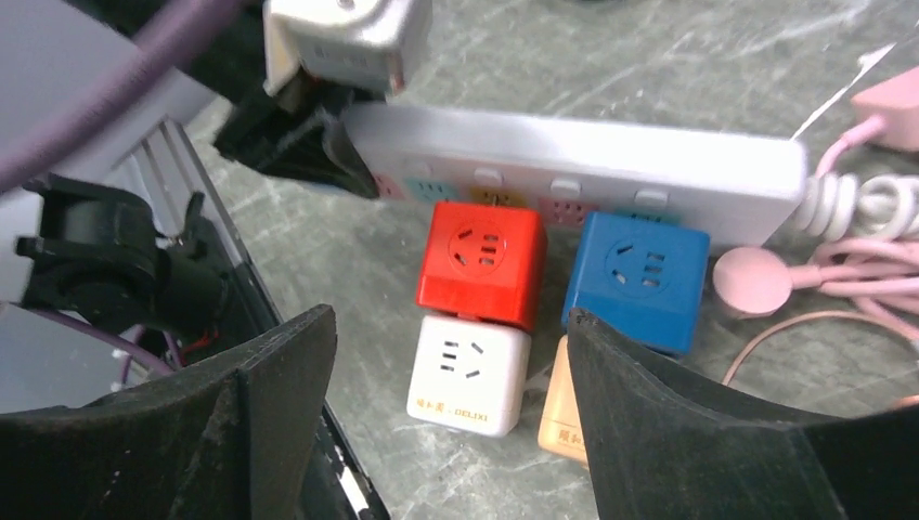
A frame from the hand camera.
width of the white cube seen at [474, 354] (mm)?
59 millimeters
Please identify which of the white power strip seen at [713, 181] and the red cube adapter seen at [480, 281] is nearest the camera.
The white power strip
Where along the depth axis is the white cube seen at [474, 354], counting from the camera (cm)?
25.0 centimeters
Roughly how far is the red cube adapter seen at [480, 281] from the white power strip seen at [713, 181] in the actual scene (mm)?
118 millimeters
